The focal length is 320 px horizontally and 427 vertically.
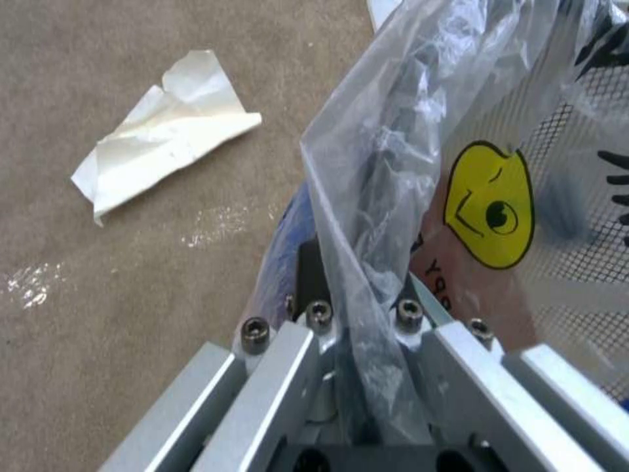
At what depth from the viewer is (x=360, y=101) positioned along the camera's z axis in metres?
0.11

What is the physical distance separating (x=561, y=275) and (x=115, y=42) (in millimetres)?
656

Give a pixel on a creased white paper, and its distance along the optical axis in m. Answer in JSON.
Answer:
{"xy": [164, 134], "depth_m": 0.453}

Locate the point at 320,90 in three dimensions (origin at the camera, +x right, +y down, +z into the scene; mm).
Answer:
(15, -203, 604)

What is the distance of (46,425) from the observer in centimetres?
33.9

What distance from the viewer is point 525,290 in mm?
203

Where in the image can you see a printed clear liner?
(488, 207)

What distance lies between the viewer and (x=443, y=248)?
0.685 ft

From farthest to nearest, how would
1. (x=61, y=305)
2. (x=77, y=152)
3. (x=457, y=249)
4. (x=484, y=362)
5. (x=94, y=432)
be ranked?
(x=77, y=152) → (x=61, y=305) → (x=94, y=432) → (x=457, y=249) → (x=484, y=362)

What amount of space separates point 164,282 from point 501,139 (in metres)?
0.40

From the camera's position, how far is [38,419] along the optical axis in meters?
0.34

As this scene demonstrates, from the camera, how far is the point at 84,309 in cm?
38.7

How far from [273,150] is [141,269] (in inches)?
9.42

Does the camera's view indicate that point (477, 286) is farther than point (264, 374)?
Yes

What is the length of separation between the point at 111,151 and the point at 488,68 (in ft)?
1.47

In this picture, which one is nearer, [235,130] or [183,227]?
[183,227]

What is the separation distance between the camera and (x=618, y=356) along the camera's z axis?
0.564 feet

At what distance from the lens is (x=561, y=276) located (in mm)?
186

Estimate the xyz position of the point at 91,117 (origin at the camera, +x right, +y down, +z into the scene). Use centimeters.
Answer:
(-33.6, -13.3, 48.3)
